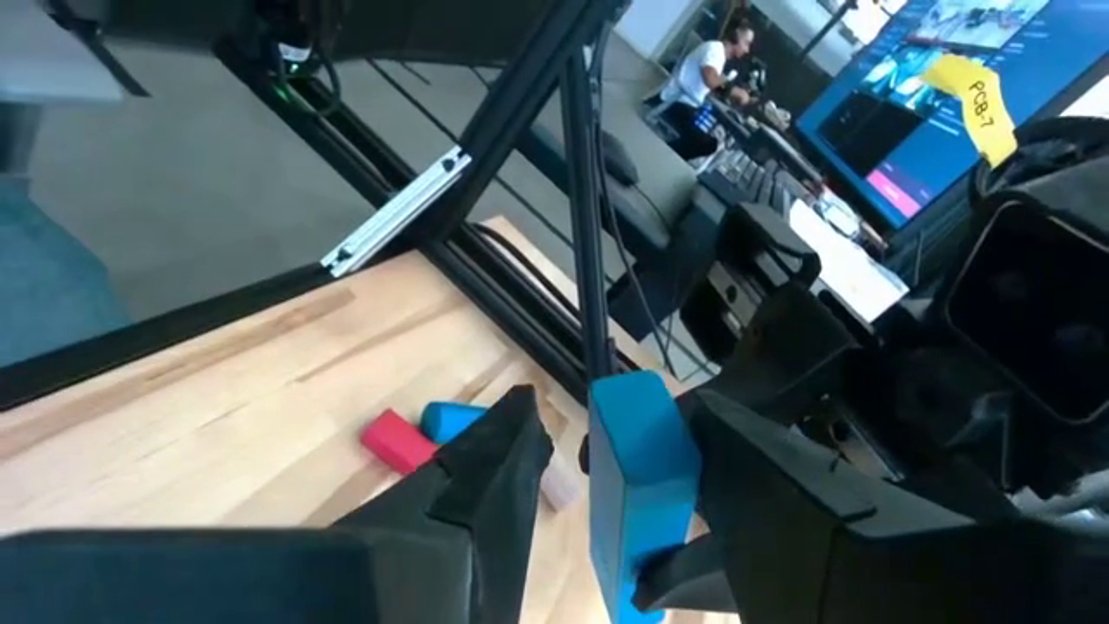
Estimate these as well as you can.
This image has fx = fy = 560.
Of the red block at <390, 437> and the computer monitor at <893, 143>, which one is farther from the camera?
the computer monitor

